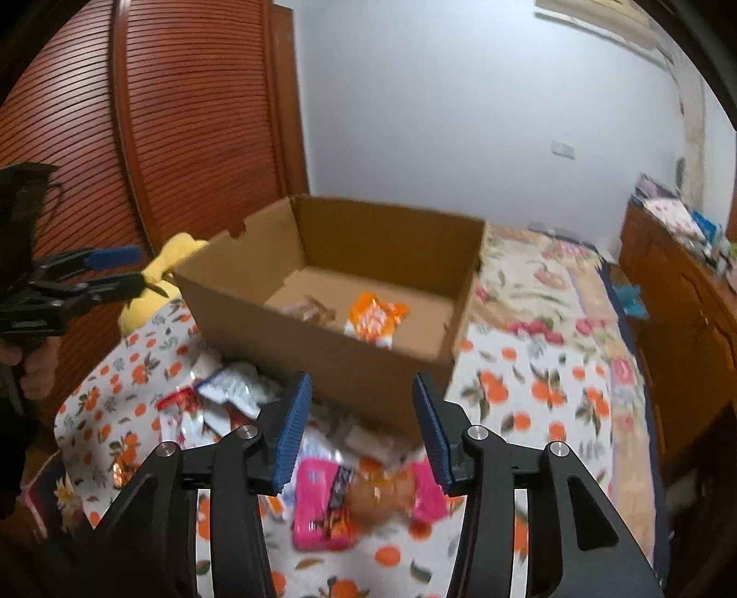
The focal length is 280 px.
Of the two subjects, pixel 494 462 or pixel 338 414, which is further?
pixel 338 414

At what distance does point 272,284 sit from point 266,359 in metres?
0.18

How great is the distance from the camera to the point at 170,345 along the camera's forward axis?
34.2cm

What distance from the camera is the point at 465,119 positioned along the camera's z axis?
1477 mm

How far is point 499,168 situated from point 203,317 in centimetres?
194.9

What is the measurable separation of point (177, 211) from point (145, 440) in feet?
2.61

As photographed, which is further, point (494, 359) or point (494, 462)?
point (494, 359)

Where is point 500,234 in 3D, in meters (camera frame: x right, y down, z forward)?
(0.628, -0.317, 1.147)

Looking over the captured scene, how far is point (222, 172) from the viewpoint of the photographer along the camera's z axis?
0.88 meters

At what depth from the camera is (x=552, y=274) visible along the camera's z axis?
90.5cm

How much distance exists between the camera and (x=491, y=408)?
0.818ft

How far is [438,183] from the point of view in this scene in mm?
1851

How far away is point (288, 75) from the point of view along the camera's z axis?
4.999 ft

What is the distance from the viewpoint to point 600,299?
76.9cm

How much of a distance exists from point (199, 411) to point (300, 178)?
214.0 cm

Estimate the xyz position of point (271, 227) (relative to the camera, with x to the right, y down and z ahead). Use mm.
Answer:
(-134, -114, 396)

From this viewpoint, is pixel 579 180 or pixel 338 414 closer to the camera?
pixel 338 414

